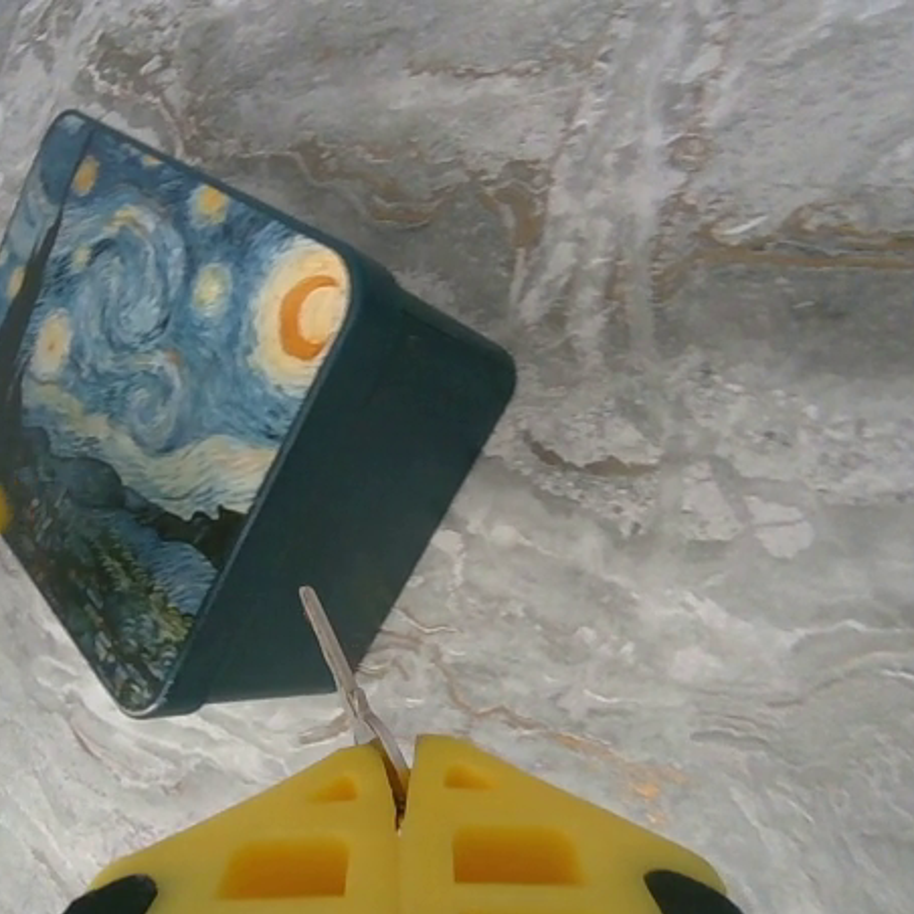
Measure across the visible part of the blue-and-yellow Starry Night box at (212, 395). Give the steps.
True span: about 12.7 cm
Edges: (83, 654), (298, 223)
Span in pixels = sqrt((298 - 83)^2 + (654 - 223)^2) = 482 px
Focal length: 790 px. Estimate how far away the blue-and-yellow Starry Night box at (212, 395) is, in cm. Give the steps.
Depth = focal length * true span / span in pixels = 790 * 12.7 / 482 = 20.8 cm
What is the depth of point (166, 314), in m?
0.210
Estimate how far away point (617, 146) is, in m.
0.222
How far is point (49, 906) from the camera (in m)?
0.331
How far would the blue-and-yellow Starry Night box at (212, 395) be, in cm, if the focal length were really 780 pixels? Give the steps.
Depth = focal length * true span / span in pixels = 780 * 12.7 / 482 = 20.6 cm
